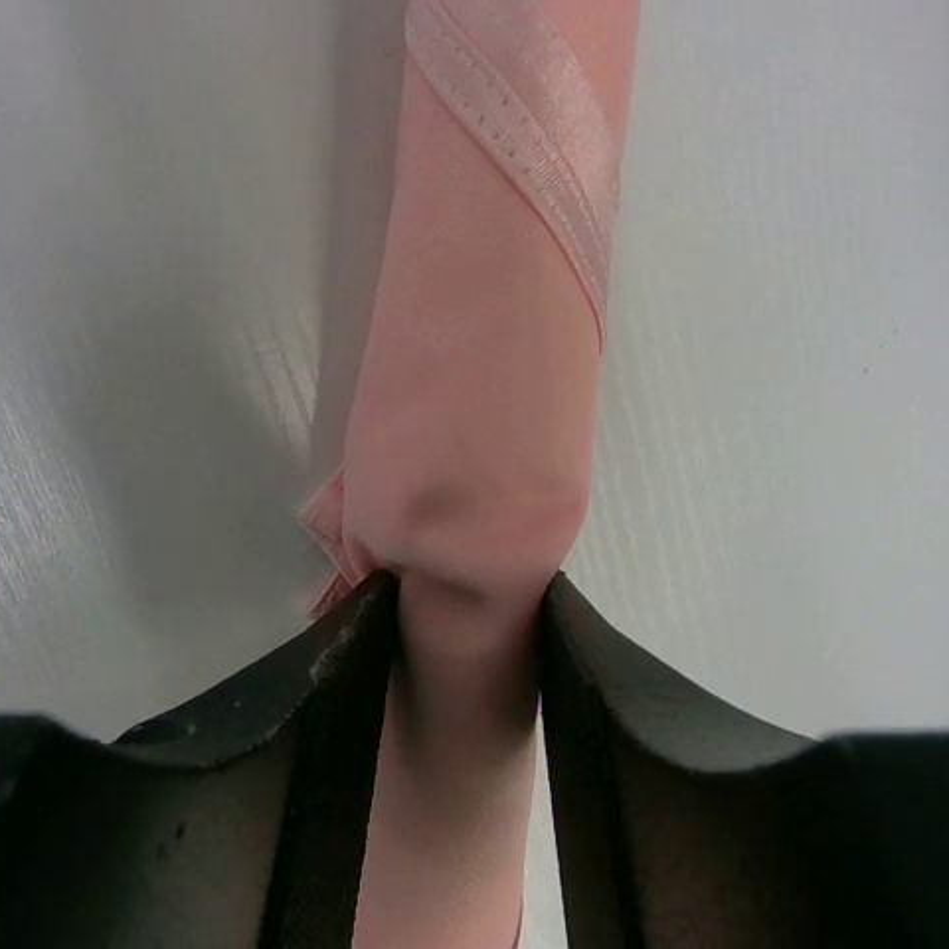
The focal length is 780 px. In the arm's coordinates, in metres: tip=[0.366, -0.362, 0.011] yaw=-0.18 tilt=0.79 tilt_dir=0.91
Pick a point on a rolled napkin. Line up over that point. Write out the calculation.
Rolled napkin: at (479, 396)
Where the gripper would land: (451, 574)
Offset right in the picture ≈ -0.004 m
Offset up in the picture ≈ 0.036 m
Picture right, in the arm's axes = (cos(yaw), sin(yaw)) = (cos(-0.18), sin(-0.18)) = (0.984, -0.179)
Picture up, in the arm's axes = (-sin(yaw), cos(yaw)) = (0.179, 0.984)
Move = offset right × picture right + offset up × picture up = -0.004 × (0.984, -0.179) + 0.036 × (0.179, 0.984) = (0.003, 0.036) m
New position = tip + move = (0.366, -0.362) + (0.003, 0.036) = (0.369, -0.326) m
Length of the move = √(0.003² + 0.036²) = 0.036 m
Lined up before the move (within 0.02 m)? 0.036 ≥ 0.02, so no
